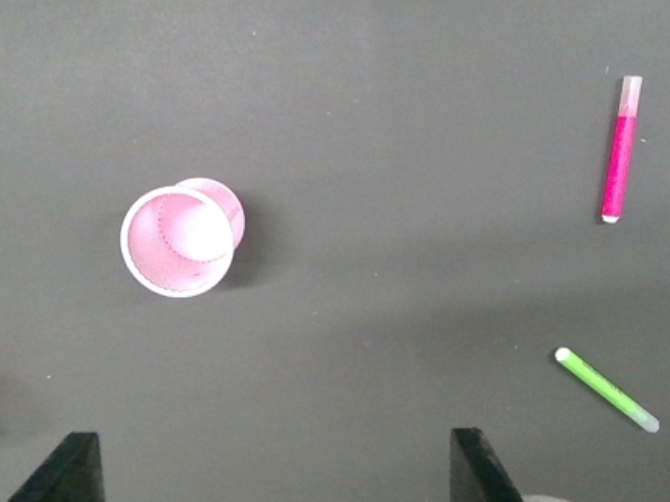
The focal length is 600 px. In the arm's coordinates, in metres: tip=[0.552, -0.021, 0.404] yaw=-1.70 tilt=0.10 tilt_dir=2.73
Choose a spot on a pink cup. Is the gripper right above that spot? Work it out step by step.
Pink cup: at (179, 242)
Spot straight below the gripper: (317, 230)
Gap right in the picture ~ -0.129 m
Gap up in the picture ~ -0.008 m
Picture right, in the arm's axes = (cos(yaw), sin(yaw)) = (cos(-1.70), sin(-1.70)) = (-0.129, -0.992)
Picture up, in the arm's axes = (-sin(yaw), cos(yaw)) = (0.992, -0.129)
Move = gap right * picture right + gap up * picture up = -0.129 * (-0.129, -0.992) + (-0.008) * (0.992, -0.129) = (0.009, 0.129) m
Target = tip + move = (0.552, -0.021) + (0.009, 0.129) = (0.561, 0.108) m
Distance to move = sqrt(0.009**2 + 0.129**2) = 0.129 m
Lined up (within 0.02 m)? 0.129 >= 0.02, so no
